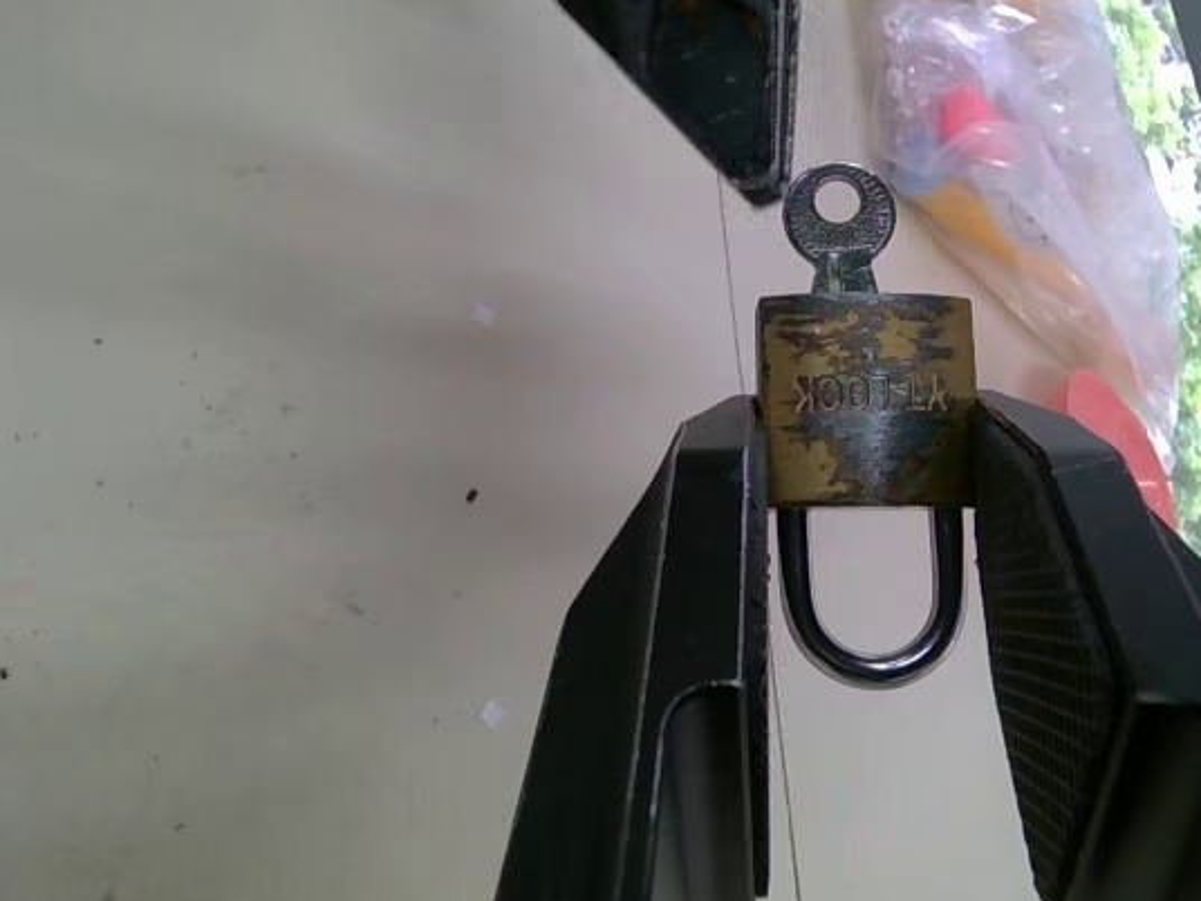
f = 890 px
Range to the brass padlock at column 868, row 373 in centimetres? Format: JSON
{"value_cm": 9.6}

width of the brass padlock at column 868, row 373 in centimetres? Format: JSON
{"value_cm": 2.2}

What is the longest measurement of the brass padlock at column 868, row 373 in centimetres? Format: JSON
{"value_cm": 6.3}

